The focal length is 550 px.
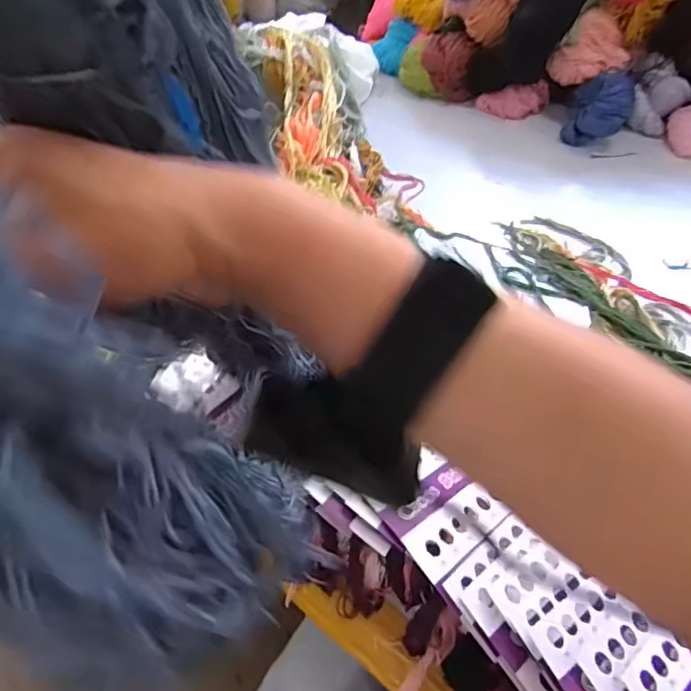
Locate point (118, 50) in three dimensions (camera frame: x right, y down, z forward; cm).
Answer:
(-6.6, -8.6, 15.9)

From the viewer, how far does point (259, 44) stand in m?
0.714

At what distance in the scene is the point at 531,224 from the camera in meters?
0.701

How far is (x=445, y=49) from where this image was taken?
858 mm

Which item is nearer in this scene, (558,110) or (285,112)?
(285,112)

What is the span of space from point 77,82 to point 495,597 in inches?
13.69

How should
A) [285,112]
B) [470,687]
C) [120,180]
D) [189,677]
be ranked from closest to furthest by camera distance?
[120,180], [470,687], [285,112], [189,677]

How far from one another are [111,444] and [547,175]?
0.815 m

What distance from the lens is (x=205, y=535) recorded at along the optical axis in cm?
13.4

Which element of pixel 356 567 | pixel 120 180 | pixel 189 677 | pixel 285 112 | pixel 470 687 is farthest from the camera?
pixel 189 677

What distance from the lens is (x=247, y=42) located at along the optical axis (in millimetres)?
706

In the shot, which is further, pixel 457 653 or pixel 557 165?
pixel 557 165

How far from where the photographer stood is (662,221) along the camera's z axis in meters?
0.730

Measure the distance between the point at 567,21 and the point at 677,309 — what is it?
1.499ft

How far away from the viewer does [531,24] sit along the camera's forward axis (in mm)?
787

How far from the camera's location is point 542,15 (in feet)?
2.549

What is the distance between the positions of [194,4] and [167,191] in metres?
0.058

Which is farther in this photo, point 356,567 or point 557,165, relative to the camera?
point 557,165

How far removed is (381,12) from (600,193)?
576 mm

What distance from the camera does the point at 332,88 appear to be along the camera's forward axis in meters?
0.733

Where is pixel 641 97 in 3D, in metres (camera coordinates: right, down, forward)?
(0.433, -0.362, 0.798)

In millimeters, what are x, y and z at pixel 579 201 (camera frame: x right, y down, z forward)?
(329, -203, 767)
